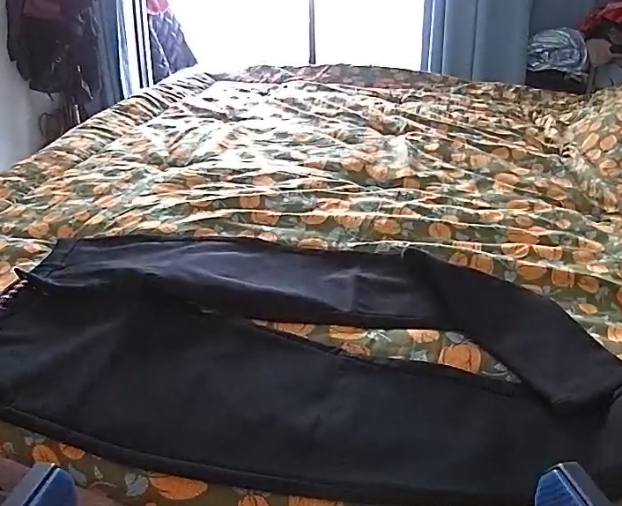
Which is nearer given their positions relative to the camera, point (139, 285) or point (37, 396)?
point (37, 396)

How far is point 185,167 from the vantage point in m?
1.105

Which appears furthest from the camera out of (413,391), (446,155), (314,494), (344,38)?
(344,38)

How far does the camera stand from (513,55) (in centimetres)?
236.6

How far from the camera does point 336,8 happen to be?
9.784ft

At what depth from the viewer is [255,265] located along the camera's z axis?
0.720 meters

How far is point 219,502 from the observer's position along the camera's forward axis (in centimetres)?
40.9

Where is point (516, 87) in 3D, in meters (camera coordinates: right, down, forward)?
(0.724, -0.598, 1.767)

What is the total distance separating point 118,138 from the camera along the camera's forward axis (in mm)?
1316

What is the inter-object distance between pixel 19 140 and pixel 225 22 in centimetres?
154.7

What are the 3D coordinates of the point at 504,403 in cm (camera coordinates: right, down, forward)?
(18.7, 14.1, 48.3)

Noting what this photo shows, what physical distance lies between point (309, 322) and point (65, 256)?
40.0 centimetres

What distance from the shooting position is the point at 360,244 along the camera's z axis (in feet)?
2.571

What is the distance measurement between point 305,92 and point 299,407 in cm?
136.5

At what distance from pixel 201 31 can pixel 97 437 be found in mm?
3572

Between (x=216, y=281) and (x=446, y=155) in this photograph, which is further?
(x=446, y=155)

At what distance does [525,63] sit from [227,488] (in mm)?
2534

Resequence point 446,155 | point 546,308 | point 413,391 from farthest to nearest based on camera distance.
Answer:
point 446,155, point 546,308, point 413,391

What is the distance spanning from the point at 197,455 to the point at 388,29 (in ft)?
9.664

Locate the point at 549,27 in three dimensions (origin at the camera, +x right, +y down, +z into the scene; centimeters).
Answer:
(119.8, -116.8, 239.7)

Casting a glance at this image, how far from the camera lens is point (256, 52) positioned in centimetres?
336.6

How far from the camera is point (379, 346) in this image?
569 millimetres

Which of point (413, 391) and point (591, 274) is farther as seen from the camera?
point (591, 274)
